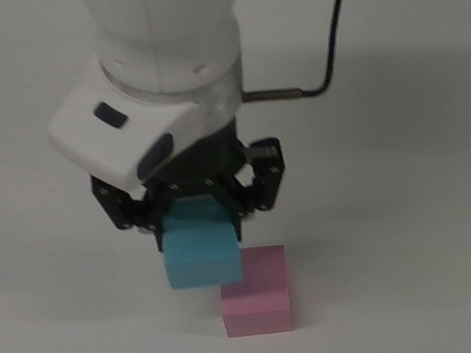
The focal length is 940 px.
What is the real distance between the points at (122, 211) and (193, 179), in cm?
8.7
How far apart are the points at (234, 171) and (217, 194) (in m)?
0.024
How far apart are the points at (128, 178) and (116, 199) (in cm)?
13.3
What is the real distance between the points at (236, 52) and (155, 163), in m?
0.084
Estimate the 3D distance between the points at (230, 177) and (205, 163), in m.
0.061
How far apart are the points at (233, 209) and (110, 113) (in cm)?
17.9
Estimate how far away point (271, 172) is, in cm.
69.3
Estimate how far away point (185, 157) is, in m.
0.616
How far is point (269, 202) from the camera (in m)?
0.725
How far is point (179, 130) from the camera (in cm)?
56.8
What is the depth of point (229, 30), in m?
0.554
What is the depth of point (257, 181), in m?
0.732
